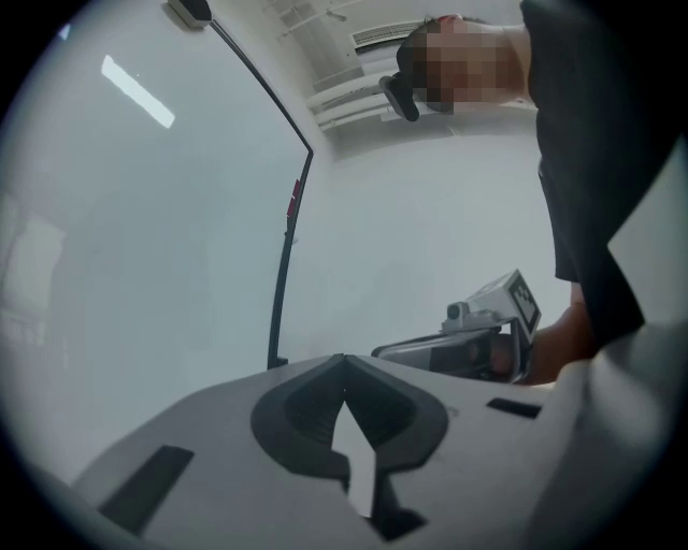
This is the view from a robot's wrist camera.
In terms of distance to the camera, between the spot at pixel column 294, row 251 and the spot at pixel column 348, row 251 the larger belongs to the spot at pixel column 348, row 251.
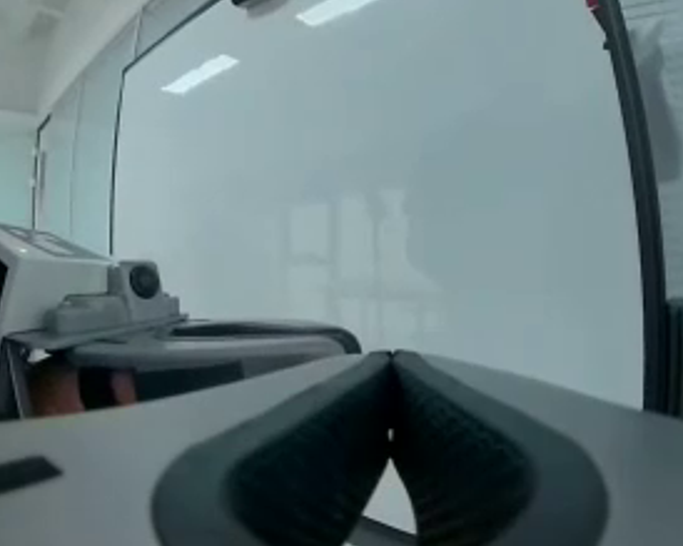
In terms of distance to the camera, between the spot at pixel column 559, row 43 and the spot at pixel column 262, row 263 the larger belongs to the spot at pixel column 262, row 263.
